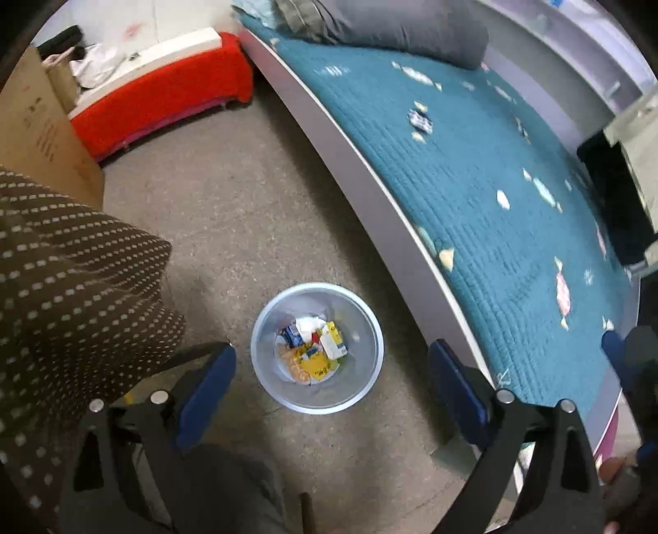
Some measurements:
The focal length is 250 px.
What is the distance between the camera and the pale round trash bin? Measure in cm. 53.0 cm
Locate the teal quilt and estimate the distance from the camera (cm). <473, 185>, 41.4 cm
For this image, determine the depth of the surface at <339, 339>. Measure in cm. 64.3 cm
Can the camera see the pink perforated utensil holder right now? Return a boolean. False
